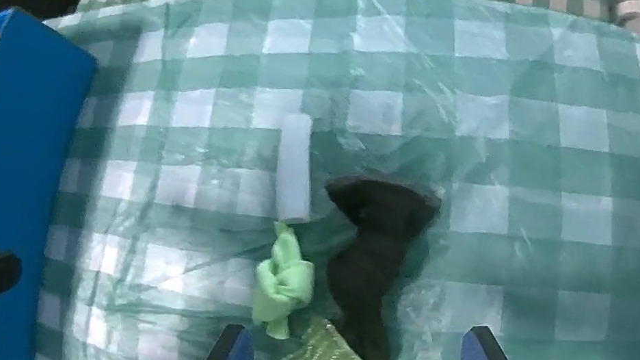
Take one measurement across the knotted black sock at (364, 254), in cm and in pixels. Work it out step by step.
Physical span ~ 9.0 cm
Opposite edges: (340, 334), (387, 181)
Span in pixels = sqrt((387 - 340)**2 + (334 - 181)**2) = 160 px
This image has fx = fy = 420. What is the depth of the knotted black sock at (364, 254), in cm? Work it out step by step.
Depth = focal length * physical span / span in pixels = 420 * 9.0 / 160 = 23.6 cm
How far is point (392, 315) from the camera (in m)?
0.245
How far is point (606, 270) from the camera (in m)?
0.225
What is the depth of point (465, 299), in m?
0.239
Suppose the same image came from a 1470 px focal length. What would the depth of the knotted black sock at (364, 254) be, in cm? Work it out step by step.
Depth = focal length * physical span / span in pixels = 1470 * 9.0 / 160 = 82.7 cm
